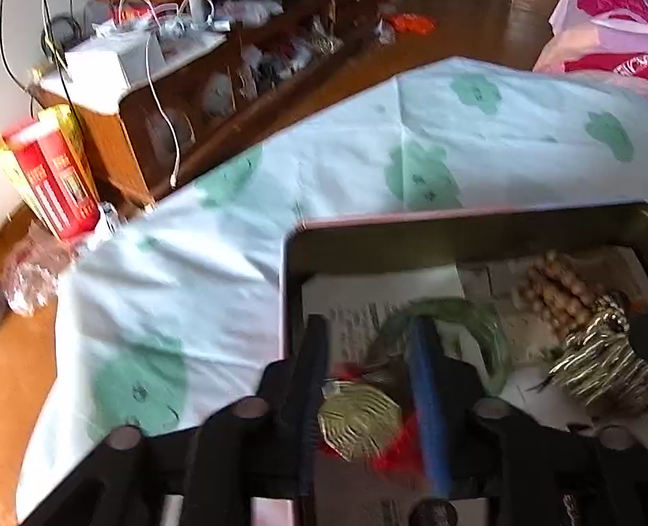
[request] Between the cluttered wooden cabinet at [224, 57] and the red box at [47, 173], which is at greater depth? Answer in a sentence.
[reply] The cluttered wooden cabinet is further away.
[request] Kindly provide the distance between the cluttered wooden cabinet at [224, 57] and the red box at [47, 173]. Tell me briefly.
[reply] Close to 59.0 centimetres.
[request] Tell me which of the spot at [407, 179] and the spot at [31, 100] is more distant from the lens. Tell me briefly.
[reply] Farther: the spot at [31, 100]
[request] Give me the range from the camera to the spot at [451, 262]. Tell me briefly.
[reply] Estimated at 20.9 centimetres.
